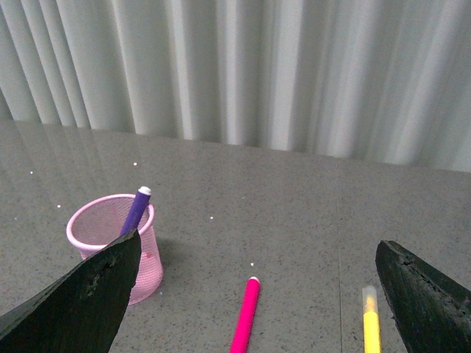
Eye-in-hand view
Q: Suppose the image were accidentally flipped horizontally. Would the yellow marker at (370, 299) then show up to the left or right of the pink pen at (238, 340)?
A: left
Q: Suppose a toy car drives from the yellow marker at (370, 299) straight to the photo's left side. Does it have to cross the middle of the photo?
A: yes
Q: Suppose the purple pen at (141, 200) stays put and the pink pen at (238, 340) gets nudged toward it. Seen from the camera, does the pink pen at (238, 340) slide right or left?
A: left
